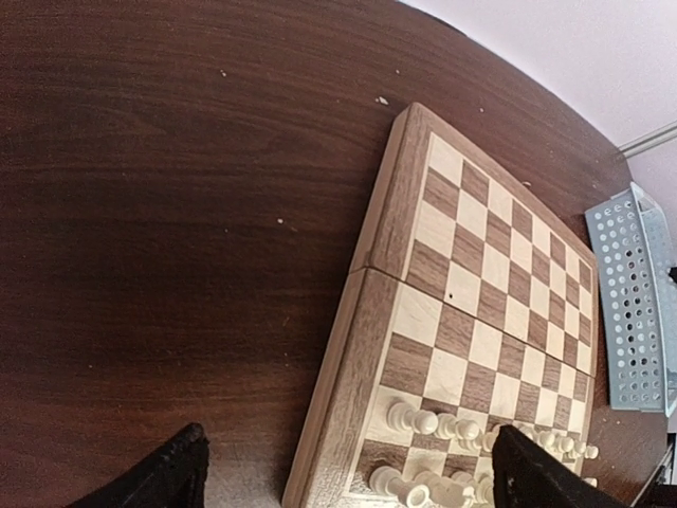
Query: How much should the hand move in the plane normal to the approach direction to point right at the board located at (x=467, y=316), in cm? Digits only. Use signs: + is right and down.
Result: 7.4, 3.4
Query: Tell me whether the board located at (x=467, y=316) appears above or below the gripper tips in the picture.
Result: above
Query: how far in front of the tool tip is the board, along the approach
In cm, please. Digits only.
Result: 12.3
